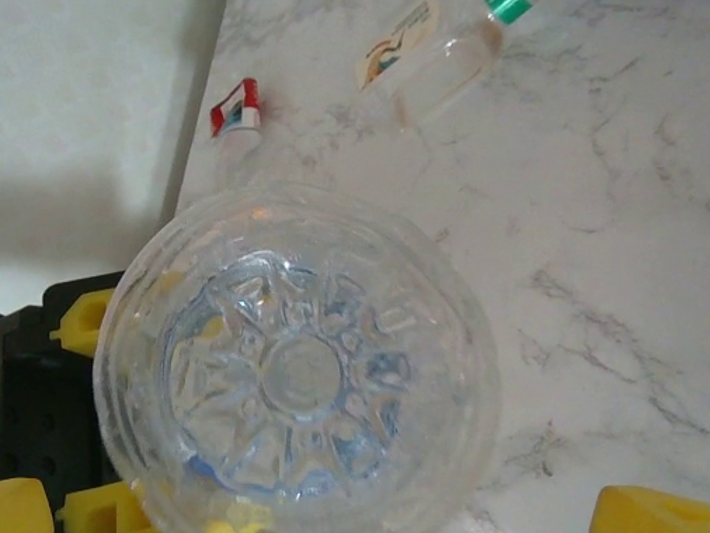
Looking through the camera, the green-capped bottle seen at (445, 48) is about 38.9 cm away.
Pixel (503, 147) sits 38.8 cm from the camera.
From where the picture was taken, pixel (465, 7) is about 43.6 cm away.
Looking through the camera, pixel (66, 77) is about 69.9 cm away.
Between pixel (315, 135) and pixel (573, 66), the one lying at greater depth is pixel (315, 135).
